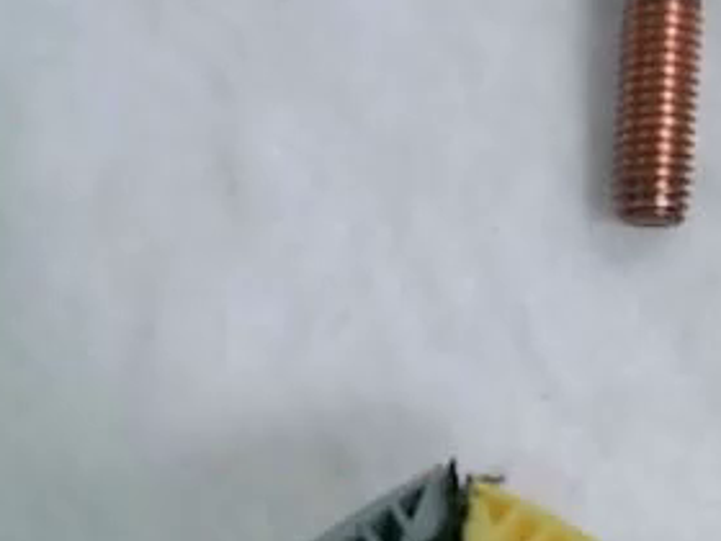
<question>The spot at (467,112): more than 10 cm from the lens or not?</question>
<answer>Yes</answer>
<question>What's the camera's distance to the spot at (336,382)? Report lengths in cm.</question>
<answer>Roughly 14.6 cm.</answer>
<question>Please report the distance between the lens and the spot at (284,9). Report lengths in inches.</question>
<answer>About 6.1 in.</answer>
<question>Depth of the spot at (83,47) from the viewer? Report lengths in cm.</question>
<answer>Looks like 16.0 cm.</answer>
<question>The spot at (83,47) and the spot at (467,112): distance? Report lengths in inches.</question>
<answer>Roughly 2.0 in in a straight line.</answer>
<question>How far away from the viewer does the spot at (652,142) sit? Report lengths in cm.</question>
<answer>Roughly 13.6 cm from the viewpoint.</answer>
